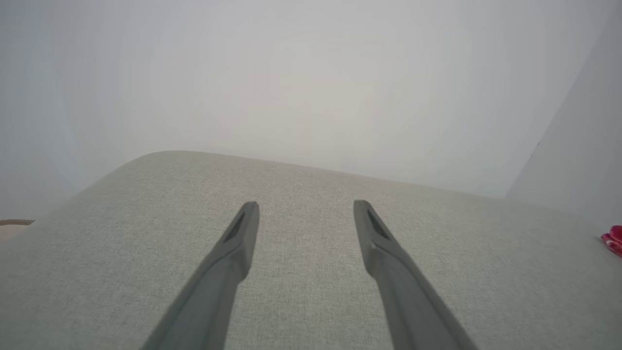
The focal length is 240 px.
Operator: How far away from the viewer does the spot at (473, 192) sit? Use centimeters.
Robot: 75.2 centimeters
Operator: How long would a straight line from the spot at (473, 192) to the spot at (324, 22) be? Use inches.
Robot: 26.5 inches
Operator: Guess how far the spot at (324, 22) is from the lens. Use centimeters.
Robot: 53.8 centimeters
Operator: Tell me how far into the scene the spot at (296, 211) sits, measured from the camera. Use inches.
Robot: 13.6 inches
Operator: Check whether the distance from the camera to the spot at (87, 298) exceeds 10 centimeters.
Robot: Yep
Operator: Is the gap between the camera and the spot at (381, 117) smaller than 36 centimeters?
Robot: Nope
